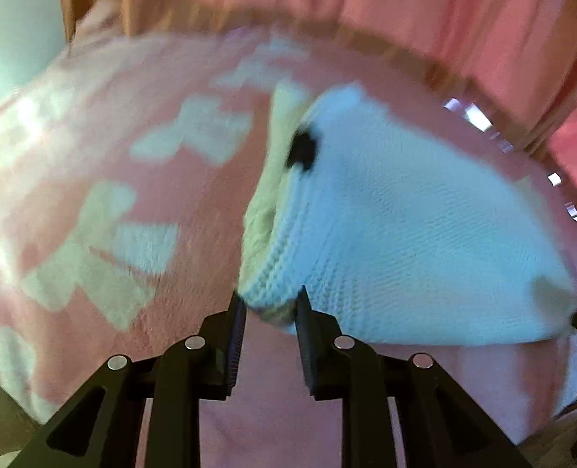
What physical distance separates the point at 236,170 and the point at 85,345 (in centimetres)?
17.4

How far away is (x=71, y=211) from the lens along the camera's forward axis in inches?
6.05

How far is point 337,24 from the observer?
0.365 m

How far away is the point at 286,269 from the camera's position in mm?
116

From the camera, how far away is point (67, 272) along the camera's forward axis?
131mm

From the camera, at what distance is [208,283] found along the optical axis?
0.511 feet

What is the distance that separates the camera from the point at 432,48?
365 millimetres

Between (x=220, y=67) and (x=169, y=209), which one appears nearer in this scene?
(x=169, y=209)

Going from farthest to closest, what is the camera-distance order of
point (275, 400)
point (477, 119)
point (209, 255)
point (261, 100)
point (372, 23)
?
point (477, 119) > point (372, 23) > point (261, 100) > point (209, 255) > point (275, 400)

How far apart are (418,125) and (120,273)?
42.1cm

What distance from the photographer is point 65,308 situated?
0.119 meters

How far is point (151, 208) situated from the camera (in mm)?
173

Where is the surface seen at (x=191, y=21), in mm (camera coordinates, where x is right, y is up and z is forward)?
(-162, 379, 327)

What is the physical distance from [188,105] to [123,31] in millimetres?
292

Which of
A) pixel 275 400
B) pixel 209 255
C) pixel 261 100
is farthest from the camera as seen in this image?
pixel 261 100

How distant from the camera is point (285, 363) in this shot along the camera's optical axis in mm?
140

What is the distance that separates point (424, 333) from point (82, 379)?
0.215m

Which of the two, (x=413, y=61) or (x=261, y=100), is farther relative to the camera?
(x=413, y=61)

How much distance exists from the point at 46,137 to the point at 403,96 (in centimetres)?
54.8

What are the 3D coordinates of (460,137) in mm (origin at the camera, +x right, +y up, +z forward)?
(322, 172, 382)

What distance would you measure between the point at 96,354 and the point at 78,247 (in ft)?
0.256

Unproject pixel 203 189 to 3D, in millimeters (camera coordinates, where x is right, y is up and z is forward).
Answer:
(-65, 35, 192)
